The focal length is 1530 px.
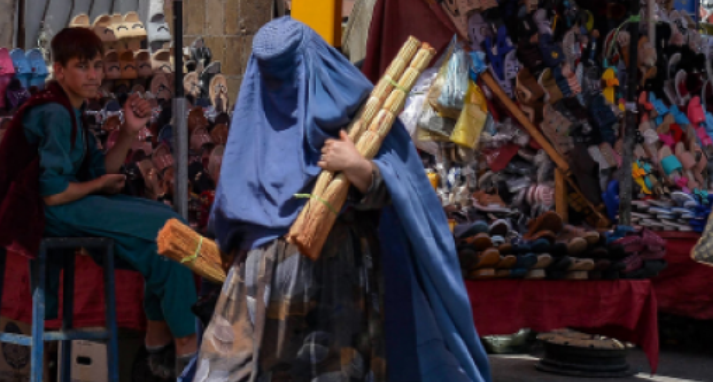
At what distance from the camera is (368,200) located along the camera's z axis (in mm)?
4966

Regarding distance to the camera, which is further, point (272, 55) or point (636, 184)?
point (636, 184)

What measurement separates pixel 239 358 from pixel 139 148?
2.47 meters

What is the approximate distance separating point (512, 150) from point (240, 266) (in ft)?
11.3

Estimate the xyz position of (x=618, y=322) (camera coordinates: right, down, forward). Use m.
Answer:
(1.22, 0.61, 7.13)

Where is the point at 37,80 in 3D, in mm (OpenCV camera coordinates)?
(-1574, -543, 7551)

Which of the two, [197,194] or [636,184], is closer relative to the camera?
[197,194]

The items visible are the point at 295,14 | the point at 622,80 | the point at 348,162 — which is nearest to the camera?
the point at 348,162

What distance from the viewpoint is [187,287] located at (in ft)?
21.4

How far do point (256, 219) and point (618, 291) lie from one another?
2.72 meters

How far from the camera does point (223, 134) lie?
7.64 meters

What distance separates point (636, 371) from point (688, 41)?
2258 mm

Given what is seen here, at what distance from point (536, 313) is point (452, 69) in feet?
3.86

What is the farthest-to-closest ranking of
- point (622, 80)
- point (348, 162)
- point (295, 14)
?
1. point (622, 80)
2. point (295, 14)
3. point (348, 162)

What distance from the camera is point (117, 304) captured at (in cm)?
678

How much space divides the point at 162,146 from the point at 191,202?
12.6 inches

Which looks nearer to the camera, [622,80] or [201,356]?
[201,356]

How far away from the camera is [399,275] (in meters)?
5.30

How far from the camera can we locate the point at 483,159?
315 inches

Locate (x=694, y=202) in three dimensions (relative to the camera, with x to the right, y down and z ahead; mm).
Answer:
(1957, 70, 8904)

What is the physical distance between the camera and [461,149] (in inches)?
277

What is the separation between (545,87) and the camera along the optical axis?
26.9 ft

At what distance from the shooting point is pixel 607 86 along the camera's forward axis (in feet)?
28.7
